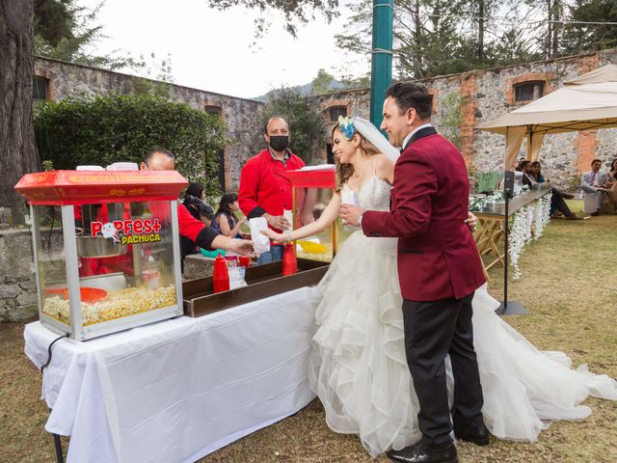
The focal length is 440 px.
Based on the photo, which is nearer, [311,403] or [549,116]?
[311,403]

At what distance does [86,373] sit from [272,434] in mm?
1238

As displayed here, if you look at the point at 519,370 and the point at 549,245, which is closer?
the point at 519,370

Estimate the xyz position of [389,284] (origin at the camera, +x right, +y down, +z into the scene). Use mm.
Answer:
(436, 281, 2334)

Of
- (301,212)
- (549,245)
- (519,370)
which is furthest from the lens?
(549,245)

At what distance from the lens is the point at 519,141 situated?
920cm

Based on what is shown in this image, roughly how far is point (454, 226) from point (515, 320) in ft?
9.63

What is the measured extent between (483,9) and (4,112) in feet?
85.1

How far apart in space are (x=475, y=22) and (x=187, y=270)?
81.3ft

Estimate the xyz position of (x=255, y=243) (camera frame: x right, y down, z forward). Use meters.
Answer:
(-0.32, 0.07, 2.70)

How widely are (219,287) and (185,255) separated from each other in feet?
10.1

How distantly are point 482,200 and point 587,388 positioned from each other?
4.41 m

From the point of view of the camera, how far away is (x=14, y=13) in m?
4.94

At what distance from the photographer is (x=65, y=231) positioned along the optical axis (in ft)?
5.64

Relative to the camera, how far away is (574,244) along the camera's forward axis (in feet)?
27.3

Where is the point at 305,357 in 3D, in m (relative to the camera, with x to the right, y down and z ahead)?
(-0.02, 0.79, 2.74)

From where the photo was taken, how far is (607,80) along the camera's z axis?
7254 mm

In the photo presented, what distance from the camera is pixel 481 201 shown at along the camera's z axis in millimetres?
6844

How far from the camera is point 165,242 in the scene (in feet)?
6.63

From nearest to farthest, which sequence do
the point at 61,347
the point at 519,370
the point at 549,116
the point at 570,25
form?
1. the point at 61,347
2. the point at 519,370
3. the point at 549,116
4. the point at 570,25

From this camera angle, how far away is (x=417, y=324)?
210 centimetres

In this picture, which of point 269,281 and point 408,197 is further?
point 269,281

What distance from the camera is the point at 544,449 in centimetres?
241
